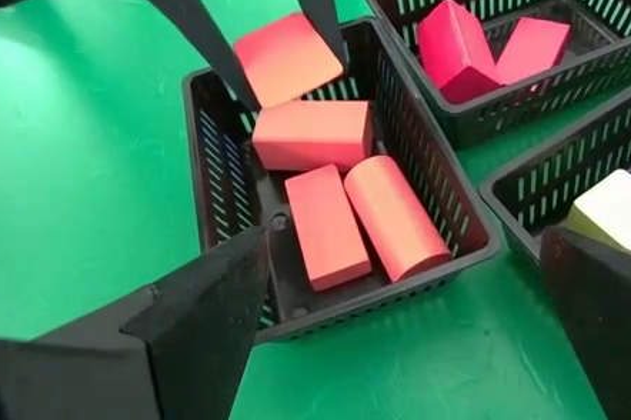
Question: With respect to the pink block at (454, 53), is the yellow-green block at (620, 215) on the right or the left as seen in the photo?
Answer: right

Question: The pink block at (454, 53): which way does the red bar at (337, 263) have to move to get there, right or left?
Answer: right

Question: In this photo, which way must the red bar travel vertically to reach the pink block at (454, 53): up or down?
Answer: up

